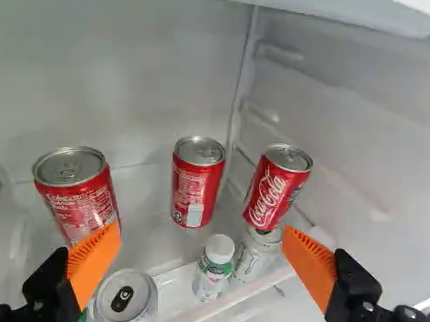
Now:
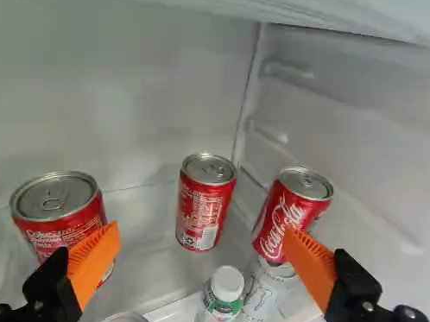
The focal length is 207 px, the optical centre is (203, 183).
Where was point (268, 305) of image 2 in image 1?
[256, 268]
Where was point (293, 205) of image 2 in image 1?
[276, 176]
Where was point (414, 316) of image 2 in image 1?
on the gripper
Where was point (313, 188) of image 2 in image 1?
[295, 162]
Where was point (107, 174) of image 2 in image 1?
[112, 153]
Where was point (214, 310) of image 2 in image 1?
[208, 271]
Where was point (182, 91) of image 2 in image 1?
[179, 73]
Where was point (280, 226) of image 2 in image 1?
[265, 196]
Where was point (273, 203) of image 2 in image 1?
[259, 176]
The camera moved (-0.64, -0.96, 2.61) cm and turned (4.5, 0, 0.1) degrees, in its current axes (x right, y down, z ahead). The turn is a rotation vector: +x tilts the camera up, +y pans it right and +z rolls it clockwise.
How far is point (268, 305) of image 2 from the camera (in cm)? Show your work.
Same point in image 1: (256, 268)
Lens distortion: small
Without the rotation = (256, 268) rotated by (-4.5, 0, -0.1) degrees = (258, 288)
Shift in y = 288 - 305 = -17 px
Pixels from centre = 288 - 183 = 105 px
Depth = (focal length · move down - pixels from centre · move ahead) / shift = (207 · (-0.96) - 105 · 2.61) / (-17) = (-198.72 - 274.05) / (-17) = -472.77 / (-17) = 27.8 cm
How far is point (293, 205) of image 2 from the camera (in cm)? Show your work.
Same point in image 1: (276, 176)
Lens distortion: small
Without the rotation = (276, 176) rotated by (-4.5, 0, -0.1) degrees = (276, 192)
Shift in x = 276 - 293 = -17 px
Pixels from centre = 276 - 203 = 73 px
Depth = (focal length · move right - pixels from centre · move ahead) / shift = (207 · (-0.64) - 73 · 2.61) / (-17) = (-132.48 - 190.53) / (-17) = -323.01 / (-17) = 19.0 cm
